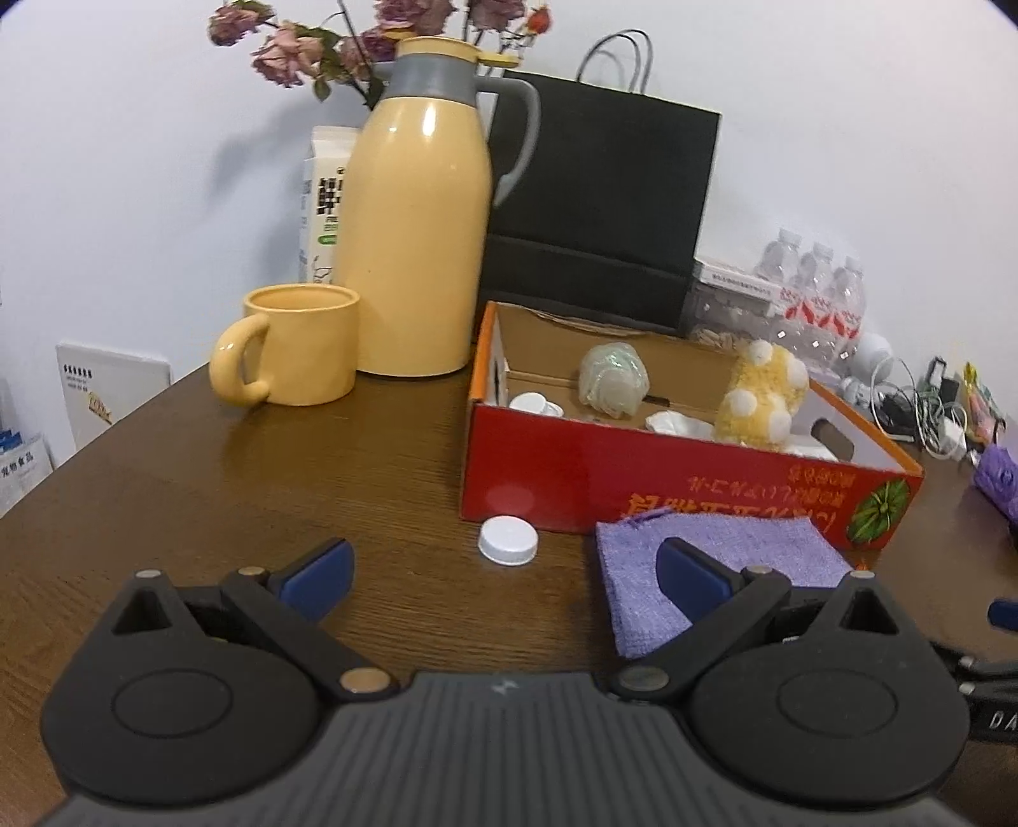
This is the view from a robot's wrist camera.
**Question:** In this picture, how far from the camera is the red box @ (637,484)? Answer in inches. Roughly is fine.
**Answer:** 9

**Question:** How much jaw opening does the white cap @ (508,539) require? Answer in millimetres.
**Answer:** 30

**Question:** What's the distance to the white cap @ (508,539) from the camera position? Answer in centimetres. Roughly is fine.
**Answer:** 23

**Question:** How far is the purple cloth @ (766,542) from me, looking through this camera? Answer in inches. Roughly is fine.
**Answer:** 9

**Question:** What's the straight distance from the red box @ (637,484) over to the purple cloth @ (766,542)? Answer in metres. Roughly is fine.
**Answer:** 0.08

